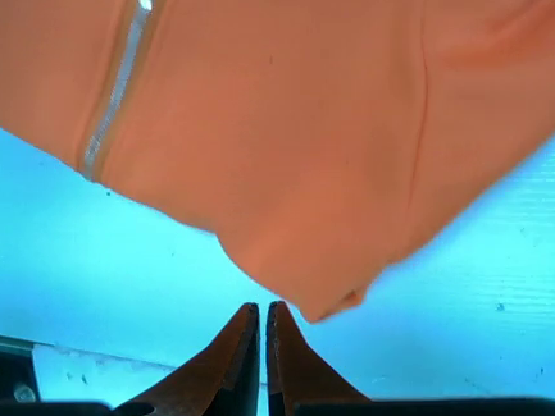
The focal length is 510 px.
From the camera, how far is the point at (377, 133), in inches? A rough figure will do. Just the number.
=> 10
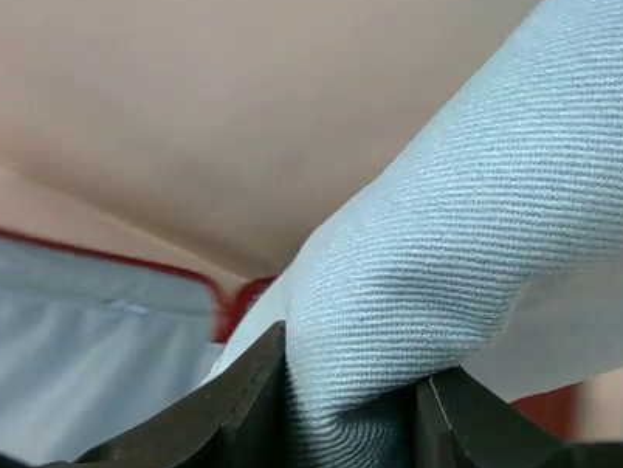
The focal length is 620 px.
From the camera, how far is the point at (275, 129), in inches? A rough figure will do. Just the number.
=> 18
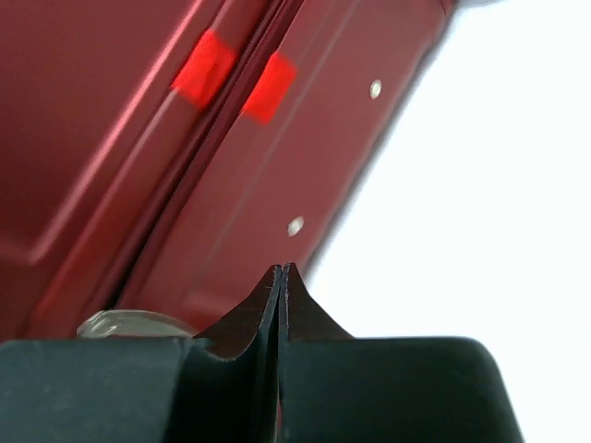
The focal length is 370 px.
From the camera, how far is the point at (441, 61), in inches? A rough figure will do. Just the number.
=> 10
